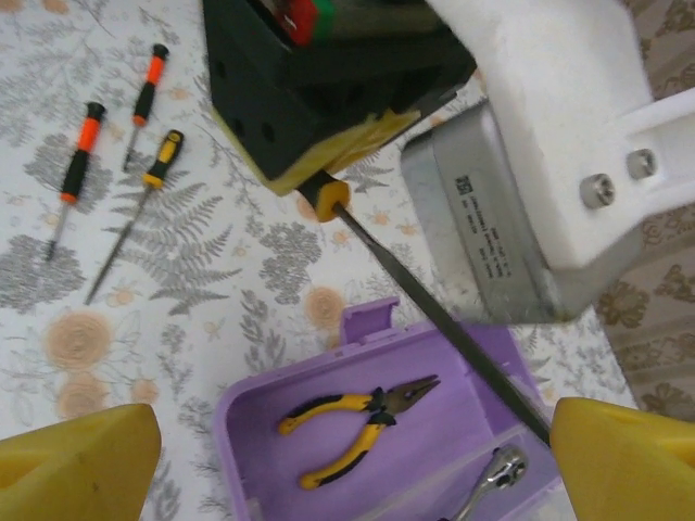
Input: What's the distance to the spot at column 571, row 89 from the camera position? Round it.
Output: 0.07 meters.
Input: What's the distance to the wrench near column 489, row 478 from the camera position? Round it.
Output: 0.29 meters.
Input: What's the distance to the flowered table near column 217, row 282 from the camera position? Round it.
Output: 0.36 meters.
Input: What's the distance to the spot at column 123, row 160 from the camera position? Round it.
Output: 0.36 meters.
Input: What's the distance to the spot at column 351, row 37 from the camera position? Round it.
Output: 0.08 meters.
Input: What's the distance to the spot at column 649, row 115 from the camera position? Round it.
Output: 0.08 meters.
